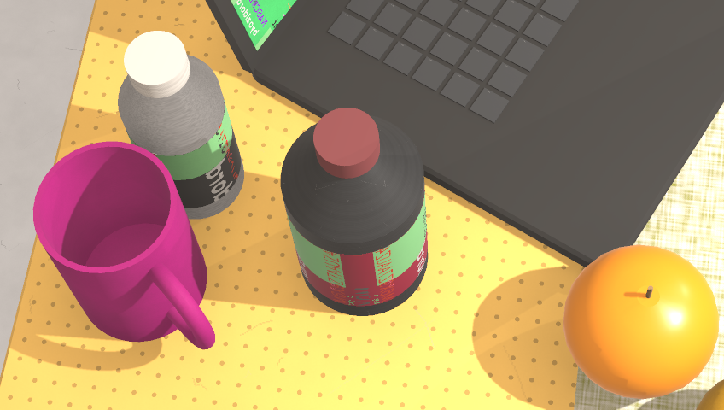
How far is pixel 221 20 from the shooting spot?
827 millimetres

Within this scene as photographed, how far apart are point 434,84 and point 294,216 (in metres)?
0.160

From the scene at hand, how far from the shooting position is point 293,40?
869 millimetres

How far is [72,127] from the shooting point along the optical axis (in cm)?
86.8

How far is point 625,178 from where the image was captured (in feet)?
2.691

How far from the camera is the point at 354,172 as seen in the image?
2.290 ft

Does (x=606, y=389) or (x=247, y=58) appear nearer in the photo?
(x=606, y=389)

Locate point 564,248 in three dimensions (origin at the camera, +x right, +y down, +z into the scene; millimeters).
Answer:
(107, 23, 807)

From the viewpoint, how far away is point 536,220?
2.668 ft

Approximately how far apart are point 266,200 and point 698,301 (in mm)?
245

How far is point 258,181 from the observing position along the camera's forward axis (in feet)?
2.777

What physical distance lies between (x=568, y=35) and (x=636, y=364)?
0.709 ft

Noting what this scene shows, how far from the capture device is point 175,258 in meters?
0.753

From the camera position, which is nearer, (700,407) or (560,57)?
(700,407)

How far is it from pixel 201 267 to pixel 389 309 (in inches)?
4.01

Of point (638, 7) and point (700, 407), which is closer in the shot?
point (700, 407)

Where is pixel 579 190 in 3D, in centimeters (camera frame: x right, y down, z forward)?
(11.7, -0.8, 81.9)
